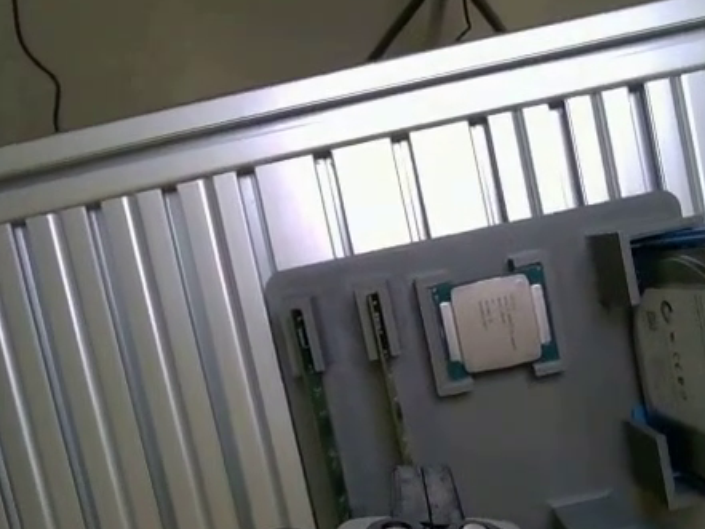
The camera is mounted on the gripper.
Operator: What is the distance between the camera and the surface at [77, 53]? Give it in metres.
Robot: It's roughly 1.251 metres from the lens.
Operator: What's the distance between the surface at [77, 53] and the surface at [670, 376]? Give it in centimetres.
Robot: They're about 127.3 centimetres apart.
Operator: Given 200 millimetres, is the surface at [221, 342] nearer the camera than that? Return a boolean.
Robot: false
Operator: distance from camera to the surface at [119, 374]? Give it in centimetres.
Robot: The camera is 32.5 centimetres from the surface at [119, 374].
